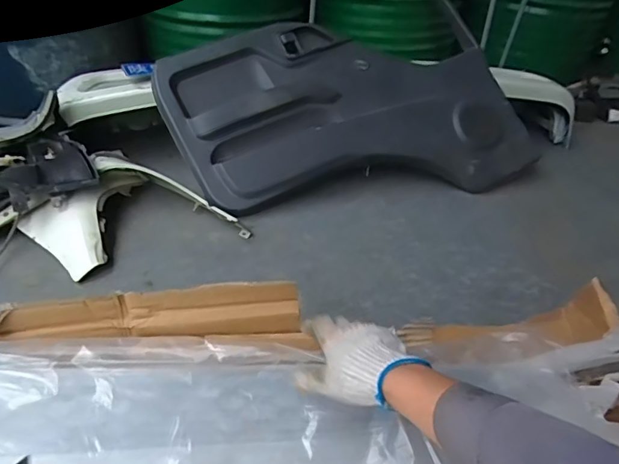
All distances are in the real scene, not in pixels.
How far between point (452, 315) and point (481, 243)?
0.354 meters

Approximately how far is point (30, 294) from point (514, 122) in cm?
128.3

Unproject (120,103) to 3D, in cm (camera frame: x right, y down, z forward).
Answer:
(-49.3, -33.4, 121.0)

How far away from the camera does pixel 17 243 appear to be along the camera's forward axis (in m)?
0.977

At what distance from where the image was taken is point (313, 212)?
116.5 centimetres

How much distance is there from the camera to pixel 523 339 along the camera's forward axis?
621mm

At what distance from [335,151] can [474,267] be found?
1.467 feet

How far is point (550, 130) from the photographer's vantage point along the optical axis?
1601mm

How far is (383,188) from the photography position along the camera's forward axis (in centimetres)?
124.0

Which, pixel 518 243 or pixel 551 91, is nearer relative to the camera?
pixel 518 243

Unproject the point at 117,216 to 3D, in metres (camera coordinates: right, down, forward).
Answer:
(-0.452, -0.036, 1.095)

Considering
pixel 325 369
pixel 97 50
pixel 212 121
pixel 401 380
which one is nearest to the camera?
pixel 401 380

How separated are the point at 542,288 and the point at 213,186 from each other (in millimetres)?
786

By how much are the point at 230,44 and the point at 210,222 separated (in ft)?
1.632

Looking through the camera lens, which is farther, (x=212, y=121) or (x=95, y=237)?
(x=212, y=121)

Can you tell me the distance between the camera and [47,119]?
111.2cm

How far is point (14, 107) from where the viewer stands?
148.7cm

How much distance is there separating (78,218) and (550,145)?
152.7 cm

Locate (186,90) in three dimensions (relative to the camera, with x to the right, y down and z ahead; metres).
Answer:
(-0.309, -0.356, 1.169)

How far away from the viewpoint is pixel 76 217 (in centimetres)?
99.8

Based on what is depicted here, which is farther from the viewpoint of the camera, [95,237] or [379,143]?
[379,143]

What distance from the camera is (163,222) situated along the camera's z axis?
3.584 ft

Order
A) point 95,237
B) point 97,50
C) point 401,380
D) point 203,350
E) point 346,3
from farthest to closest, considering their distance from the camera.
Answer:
point 346,3 → point 97,50 → point 95,237 → point 203,350 → point 401,380
